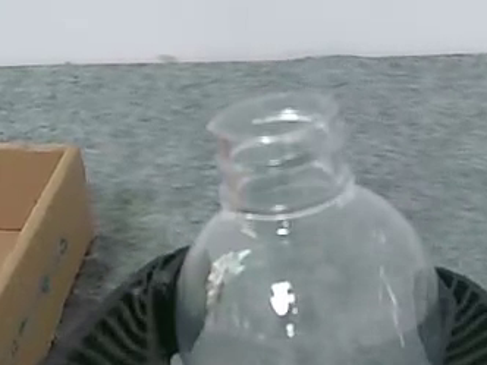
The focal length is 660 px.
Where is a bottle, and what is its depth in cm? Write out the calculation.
Pixel: (307, 296)
Edge pixels: (178, 290), (436, 290)
Apparent size = 436 - 178 = 258 px
Actual size ≈ 4.6 cm
Depth = focal length × actual size / apparent size = 660 × 4.6 / 258 = 11.8 cm
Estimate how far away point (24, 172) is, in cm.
31.0
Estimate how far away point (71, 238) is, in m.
0.297
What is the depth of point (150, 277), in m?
0.119
